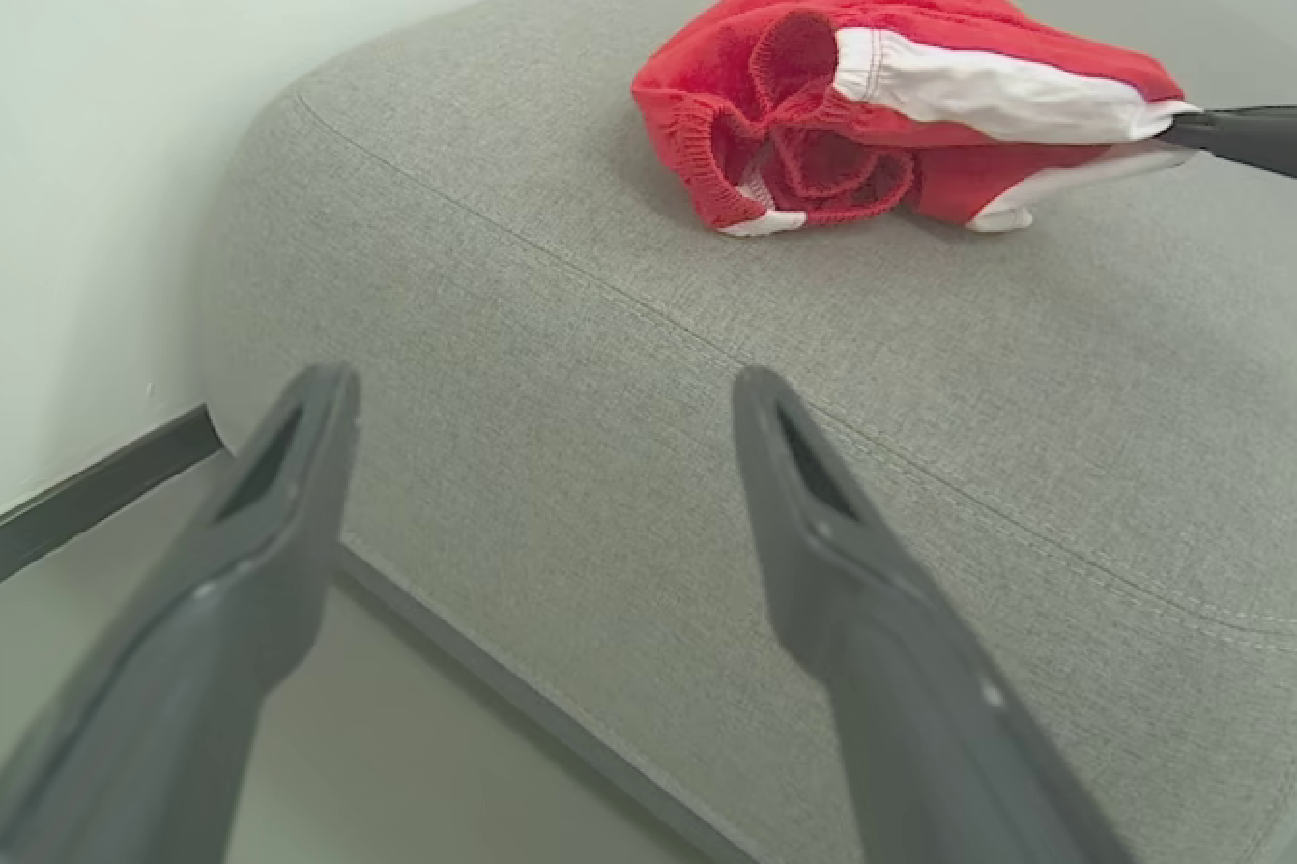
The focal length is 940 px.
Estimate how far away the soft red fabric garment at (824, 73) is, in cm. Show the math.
Real size ≈ 19.8 cm
Edge pixels: (636, 75), (1162, 71)
Size in the image = √((1162 - 636)² + (75 - 71)²) = 526 px
Distance = focal length × real size / size in the image = 940 × 19.8 / 526 = 35.4 cm
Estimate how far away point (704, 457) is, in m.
0.373
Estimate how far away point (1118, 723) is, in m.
0.323
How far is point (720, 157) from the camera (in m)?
0.379
